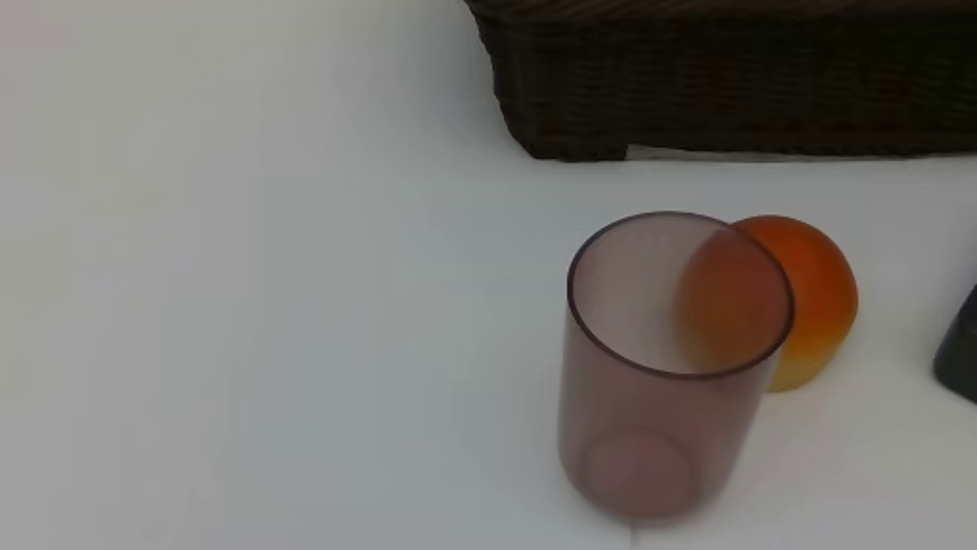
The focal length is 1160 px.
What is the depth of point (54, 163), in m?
0.541
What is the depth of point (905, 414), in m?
0.454
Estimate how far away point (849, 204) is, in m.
0.519
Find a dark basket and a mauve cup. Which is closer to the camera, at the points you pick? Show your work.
Dark basket: at (820, 43), depth: about 46.1 cm
Mauve cup: at (681, 303), depth: about 40.6 cm
Compare the depths: 40.6 < 46.1
Closer: mauve cup
